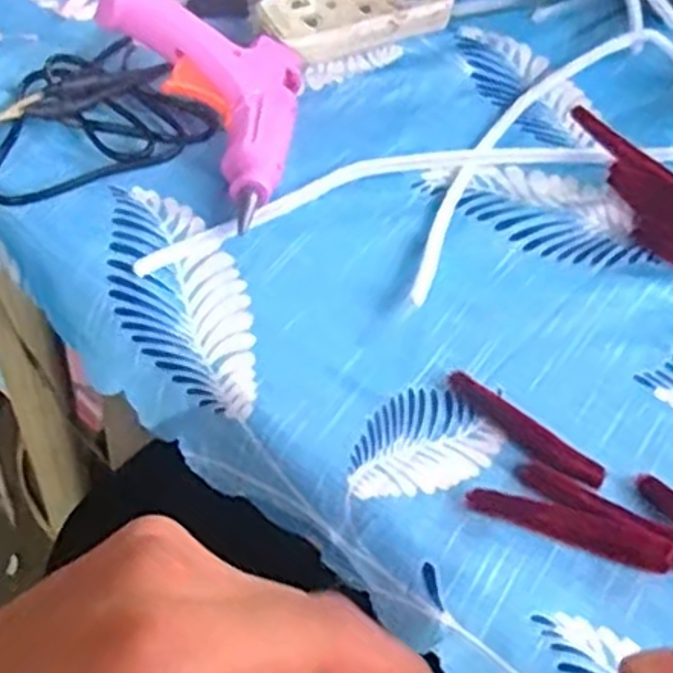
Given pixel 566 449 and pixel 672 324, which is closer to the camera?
pixel 566 449

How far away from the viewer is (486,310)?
0.43 m

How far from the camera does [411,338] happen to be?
0.41 metres

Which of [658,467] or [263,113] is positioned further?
[263,113]

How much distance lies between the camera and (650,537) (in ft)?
1.19

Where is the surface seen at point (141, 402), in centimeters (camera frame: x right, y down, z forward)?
(-8.6, 2.9, 40.6)

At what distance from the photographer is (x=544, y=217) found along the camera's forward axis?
0.47 meters

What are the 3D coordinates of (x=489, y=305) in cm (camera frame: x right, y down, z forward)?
(6.9, -1.4, 43.1)

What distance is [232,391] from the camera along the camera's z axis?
1.270 ft

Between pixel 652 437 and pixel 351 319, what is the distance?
5.39 inches

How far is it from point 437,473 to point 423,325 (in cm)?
7.3

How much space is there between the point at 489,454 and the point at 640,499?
61 millimetres

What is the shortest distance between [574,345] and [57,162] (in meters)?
0.26

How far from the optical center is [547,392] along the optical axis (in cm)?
40.9

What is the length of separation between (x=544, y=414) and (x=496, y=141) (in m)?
0.17

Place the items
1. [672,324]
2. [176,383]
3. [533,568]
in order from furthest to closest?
1. [672,324]
2. [176,383]
3. [533,568]

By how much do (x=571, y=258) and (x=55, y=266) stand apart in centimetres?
24.5

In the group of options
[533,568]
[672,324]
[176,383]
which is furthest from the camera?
[672,324]

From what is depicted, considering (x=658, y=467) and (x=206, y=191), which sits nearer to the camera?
(x=658, y=467)

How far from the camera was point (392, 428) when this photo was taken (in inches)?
15.20

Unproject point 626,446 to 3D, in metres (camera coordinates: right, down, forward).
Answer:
(0.121, 0.046, 0.397)

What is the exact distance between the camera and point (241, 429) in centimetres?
38.3

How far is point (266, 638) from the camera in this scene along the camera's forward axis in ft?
0.71
